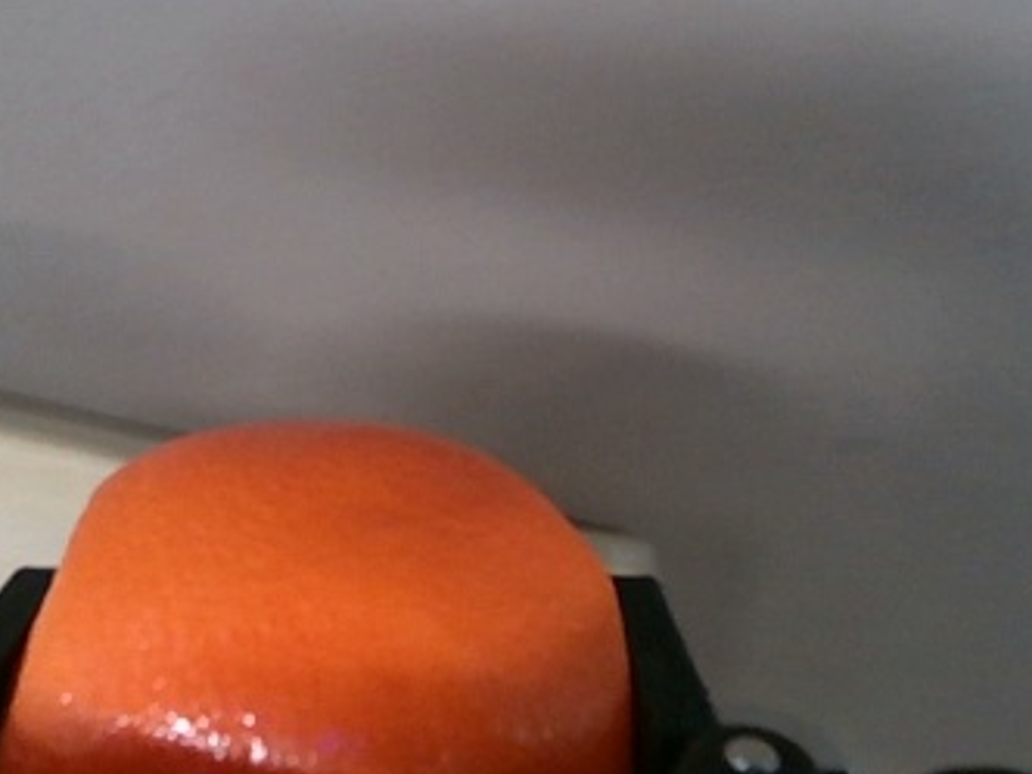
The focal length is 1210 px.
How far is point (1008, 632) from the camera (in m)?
0.241
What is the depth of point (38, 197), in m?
0.240
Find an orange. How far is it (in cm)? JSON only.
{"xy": [321, 710], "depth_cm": 11.7}
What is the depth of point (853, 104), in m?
0.223
